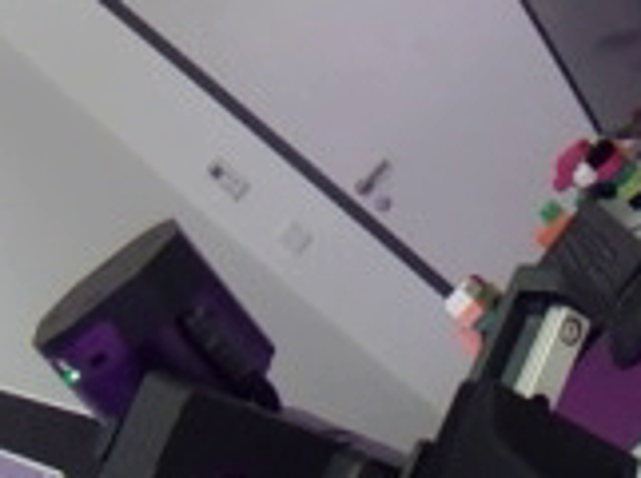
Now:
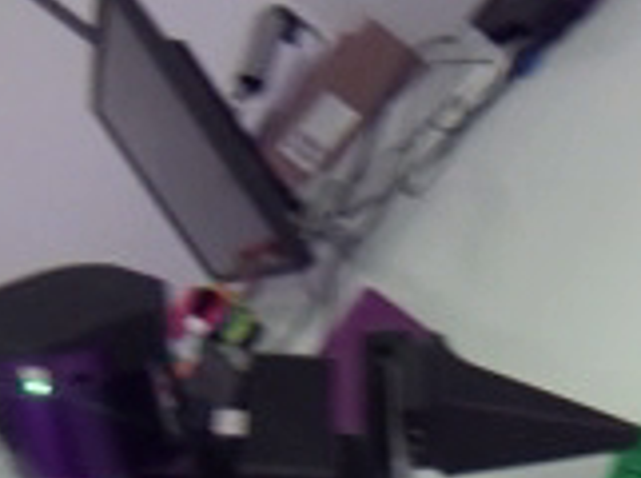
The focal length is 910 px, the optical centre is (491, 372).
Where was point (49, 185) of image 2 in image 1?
[426, 25]
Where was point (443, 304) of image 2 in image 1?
out of view
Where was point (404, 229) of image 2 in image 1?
out of view
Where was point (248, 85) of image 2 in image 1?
out of view
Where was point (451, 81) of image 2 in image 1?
out of view
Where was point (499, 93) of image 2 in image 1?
out of view
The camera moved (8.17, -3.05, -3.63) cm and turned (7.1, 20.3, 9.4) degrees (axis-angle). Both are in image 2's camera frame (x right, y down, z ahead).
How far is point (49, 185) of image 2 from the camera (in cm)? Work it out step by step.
In image 1: (426, 25)
Lens distortion: too large to triangulate
Depth ≈ 240.0 cm
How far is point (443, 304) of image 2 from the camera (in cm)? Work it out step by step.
In image 1: out of view, so can't triangulate
Depth ≈ 72.8 cm
